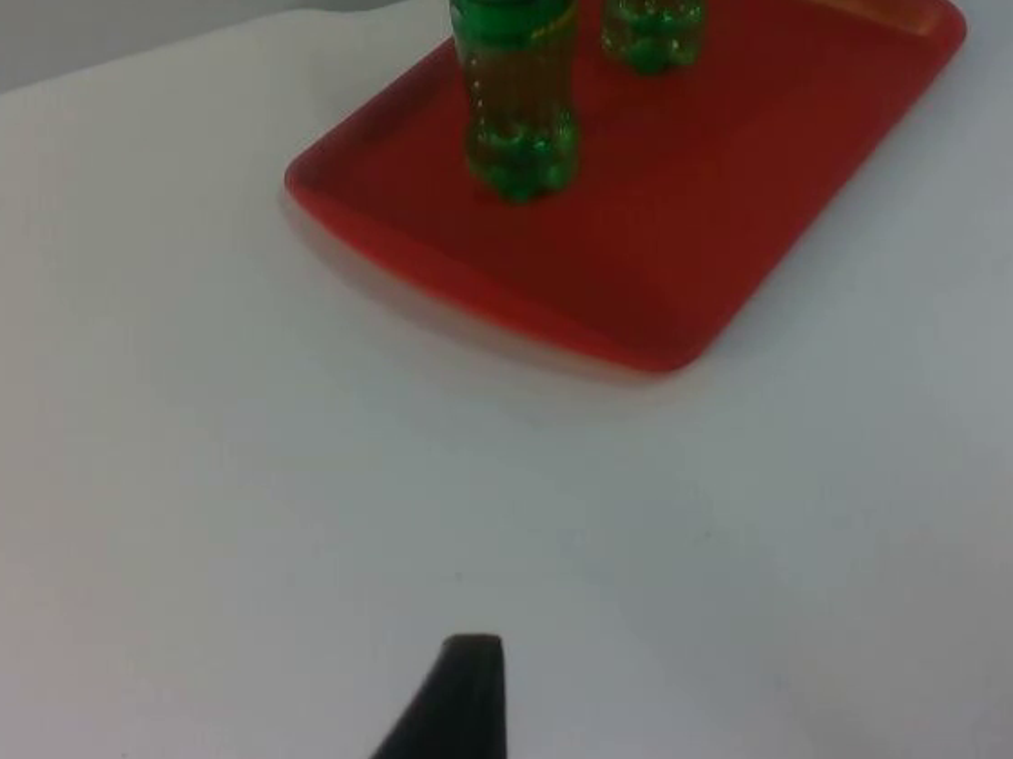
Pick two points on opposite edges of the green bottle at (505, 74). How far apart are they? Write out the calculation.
Physical span ≈ 5.2 cm
Opposite edges: (464, 75), (569, 74)
Apparent span = √((569 − 464)² + (75 − 74)²) = 105 px
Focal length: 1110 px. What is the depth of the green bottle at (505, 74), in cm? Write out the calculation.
Depth = focal length × physical span ÷ apparent span = 1110 × 5.2 ÷ 105 = 55.0 cm
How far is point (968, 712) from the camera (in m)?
0.41
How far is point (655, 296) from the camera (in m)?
0.55
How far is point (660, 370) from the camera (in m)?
0.51
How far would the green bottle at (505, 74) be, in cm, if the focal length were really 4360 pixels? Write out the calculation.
Depth = focal length × physical span ÷ apparent span = 4360 × 5.2 ÷ 105 = 215.9 cm
